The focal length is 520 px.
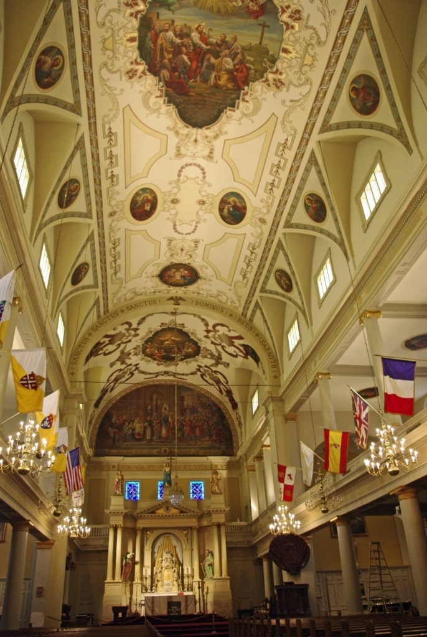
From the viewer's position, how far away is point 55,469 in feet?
45.8

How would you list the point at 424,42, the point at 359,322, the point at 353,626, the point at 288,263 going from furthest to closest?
the point at 288,263
the point at 359,322
the point at 424,42
the point at 353,626

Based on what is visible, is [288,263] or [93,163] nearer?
[93,163]

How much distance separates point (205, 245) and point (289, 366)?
654cm

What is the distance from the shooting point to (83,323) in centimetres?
2266

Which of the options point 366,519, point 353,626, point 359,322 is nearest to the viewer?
point 353,626

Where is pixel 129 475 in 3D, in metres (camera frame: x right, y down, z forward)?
(-5.16, 9.61, 32.09)

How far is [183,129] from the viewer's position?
53.0ft

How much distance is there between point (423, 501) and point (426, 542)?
214 inches

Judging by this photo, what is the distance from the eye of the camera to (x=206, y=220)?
1989 centimetres

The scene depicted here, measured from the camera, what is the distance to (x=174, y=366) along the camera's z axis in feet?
102

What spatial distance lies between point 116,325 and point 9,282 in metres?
14.5

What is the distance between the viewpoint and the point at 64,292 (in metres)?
19.3

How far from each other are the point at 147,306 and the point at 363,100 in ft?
44.8

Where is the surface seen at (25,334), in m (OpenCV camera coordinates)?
(-5.77, 0.51, 16.14)

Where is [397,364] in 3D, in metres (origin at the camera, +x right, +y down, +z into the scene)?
(4.03, 1.00, 11.49)

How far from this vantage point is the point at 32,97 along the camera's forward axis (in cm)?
1253

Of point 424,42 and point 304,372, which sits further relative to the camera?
point 304,372

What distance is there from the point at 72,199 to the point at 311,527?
47.3 feet

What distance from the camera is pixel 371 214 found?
49.5 ft

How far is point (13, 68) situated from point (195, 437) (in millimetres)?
25637

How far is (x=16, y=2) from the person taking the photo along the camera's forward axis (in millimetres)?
11172
